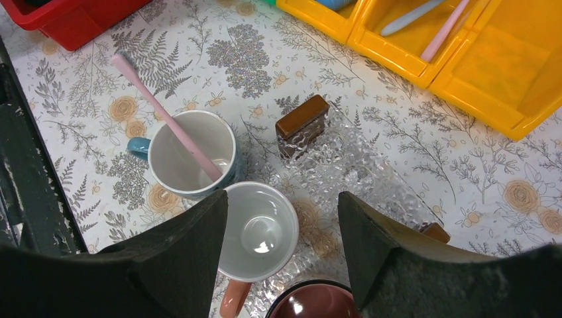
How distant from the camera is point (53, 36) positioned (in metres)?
0.400

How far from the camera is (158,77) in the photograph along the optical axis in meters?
0.418

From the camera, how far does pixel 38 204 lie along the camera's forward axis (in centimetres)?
36.6

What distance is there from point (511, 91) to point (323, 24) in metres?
0.270

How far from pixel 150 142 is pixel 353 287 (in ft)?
0.810

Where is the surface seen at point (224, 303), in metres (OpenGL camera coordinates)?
(-0.050, -0.119, -0.241)

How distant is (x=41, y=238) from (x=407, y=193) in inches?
17.97

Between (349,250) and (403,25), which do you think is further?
(403,25)

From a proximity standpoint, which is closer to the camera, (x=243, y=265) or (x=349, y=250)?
(x=349, y=250)

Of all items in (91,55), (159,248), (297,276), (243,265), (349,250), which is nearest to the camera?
(159,248)

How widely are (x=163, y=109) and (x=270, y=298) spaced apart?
229 millimetres

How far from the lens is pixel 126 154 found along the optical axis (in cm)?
38.3

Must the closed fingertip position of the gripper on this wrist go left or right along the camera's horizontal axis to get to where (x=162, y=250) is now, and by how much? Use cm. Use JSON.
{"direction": "left", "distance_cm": 3.0}

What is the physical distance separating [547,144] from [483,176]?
0.097 meters

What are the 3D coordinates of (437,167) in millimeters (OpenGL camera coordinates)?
(192, -6, -357)

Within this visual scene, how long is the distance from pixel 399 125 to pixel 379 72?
84 millimetres

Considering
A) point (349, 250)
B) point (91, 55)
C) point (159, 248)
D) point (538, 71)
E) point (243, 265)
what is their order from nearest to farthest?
point (159, 248), point (349, 250), point (243, 265), point (538, 71), point (91, 55)

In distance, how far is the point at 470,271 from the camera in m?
0.044

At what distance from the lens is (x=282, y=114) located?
390mm

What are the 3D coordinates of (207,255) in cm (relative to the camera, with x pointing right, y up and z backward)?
(-3.0, -3.6, -11.1)

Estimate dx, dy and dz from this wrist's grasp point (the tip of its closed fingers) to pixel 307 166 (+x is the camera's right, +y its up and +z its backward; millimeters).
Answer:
(30, 13, -216)

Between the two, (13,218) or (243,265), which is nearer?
(243,265)

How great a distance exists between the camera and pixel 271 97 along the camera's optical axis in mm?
399

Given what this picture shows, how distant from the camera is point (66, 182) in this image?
0.375 meters

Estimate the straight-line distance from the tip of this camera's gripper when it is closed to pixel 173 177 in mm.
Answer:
167

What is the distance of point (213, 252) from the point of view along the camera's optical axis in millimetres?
121

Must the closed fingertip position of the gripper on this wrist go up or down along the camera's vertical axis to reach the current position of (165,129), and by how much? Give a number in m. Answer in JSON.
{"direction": "up", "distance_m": 0.050}
